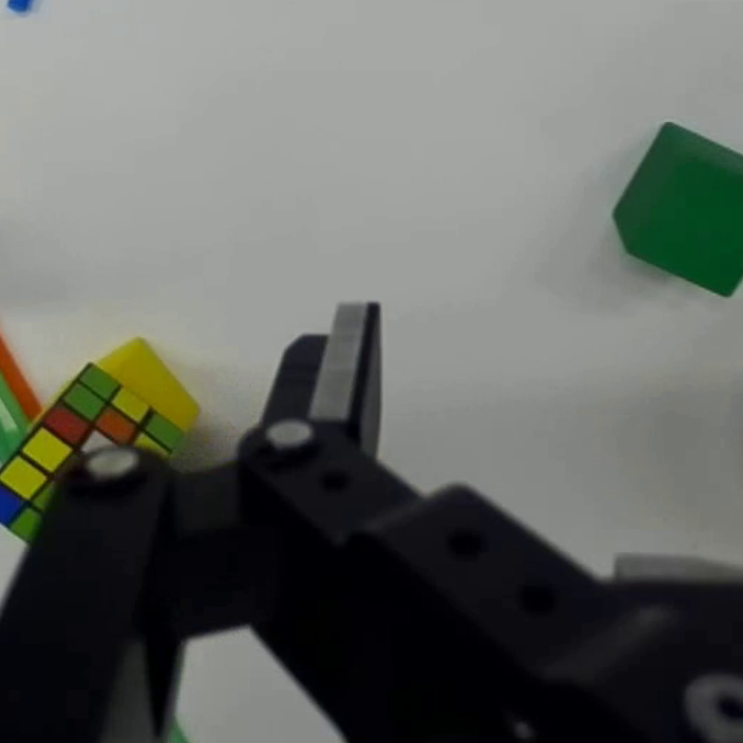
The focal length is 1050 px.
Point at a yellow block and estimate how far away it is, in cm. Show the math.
Location: (136, 366)
Endpoints: (117, 350), (198, 414)
Size in the image = sqrt((198 - 117)^2 + (414 - 350)^2) = 103 px
Actual size ≈ 4.9 cm
Distance from the camera = focal length * actual size / size in the image = 1050 * 4.9 / 103 = 50.0 cm
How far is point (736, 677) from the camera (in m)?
0.076
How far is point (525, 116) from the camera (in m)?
0.457
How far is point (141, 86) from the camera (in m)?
0.457
